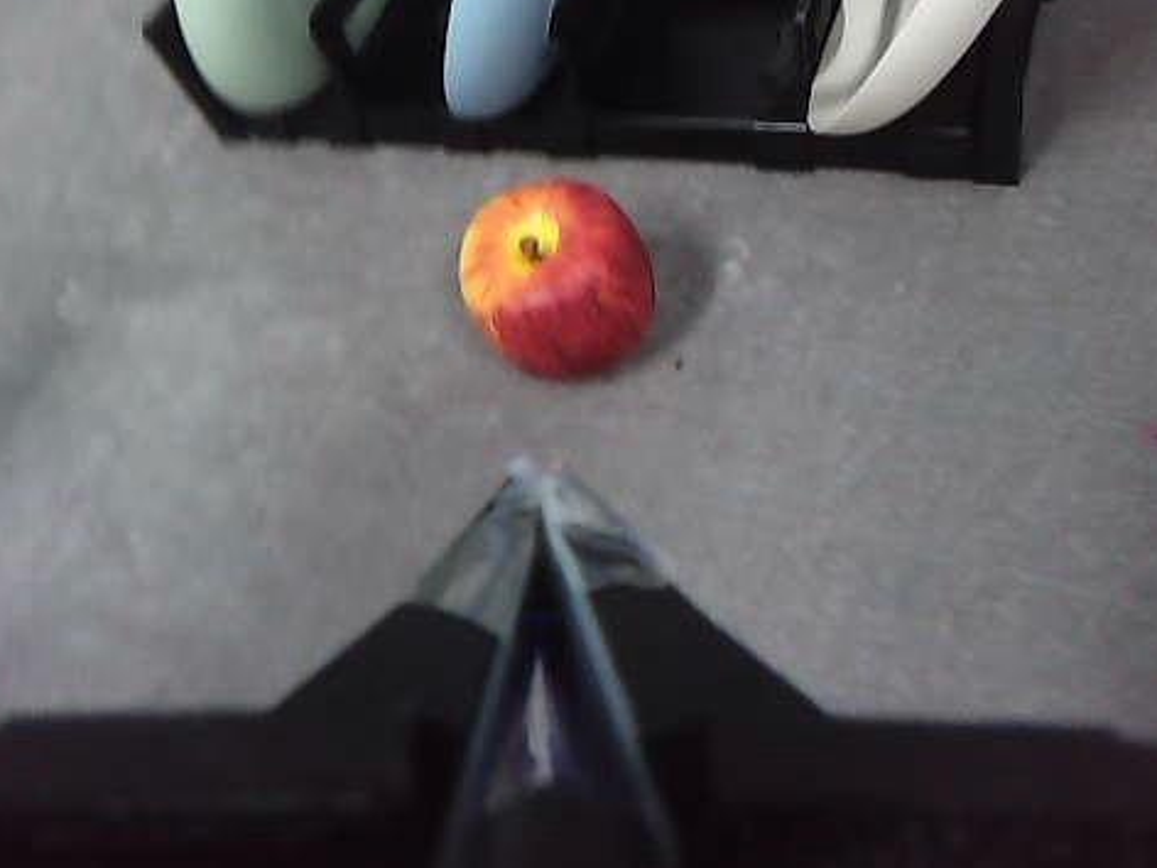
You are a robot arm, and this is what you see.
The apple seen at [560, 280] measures 6.7 cm across.
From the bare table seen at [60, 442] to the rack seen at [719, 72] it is 34.0 cm.
